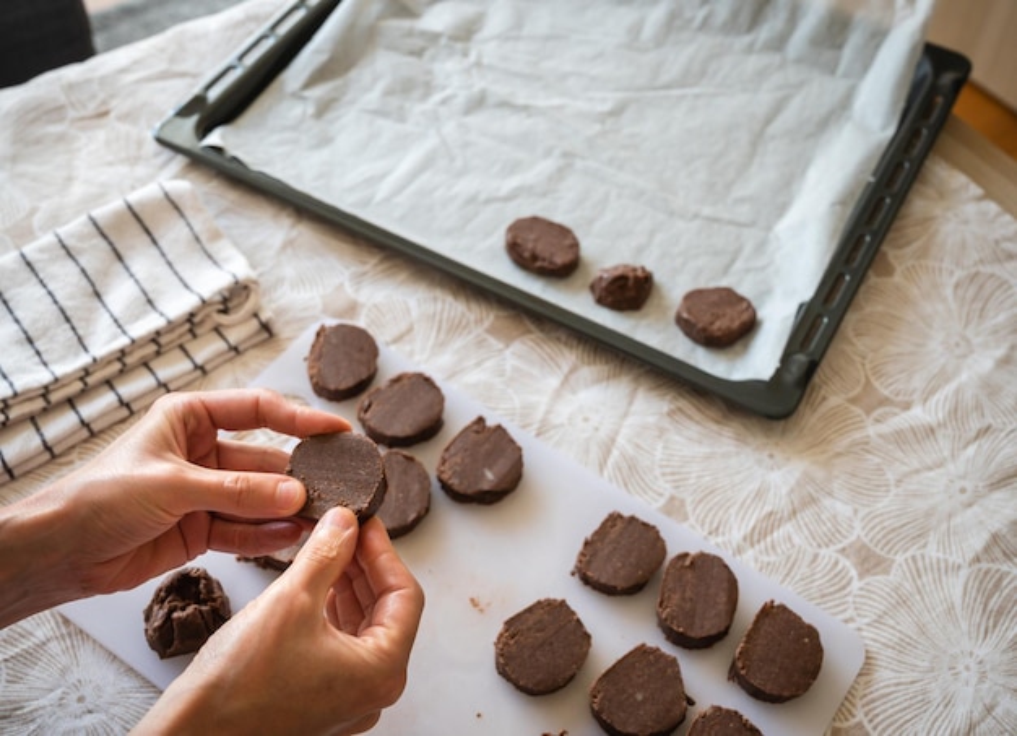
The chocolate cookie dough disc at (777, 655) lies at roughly 69.9cm from the camera.
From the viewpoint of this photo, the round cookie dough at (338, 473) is 66.9cm away.
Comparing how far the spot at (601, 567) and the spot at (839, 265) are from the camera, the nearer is the spot at (601, 567).
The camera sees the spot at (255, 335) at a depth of 82.9cm.
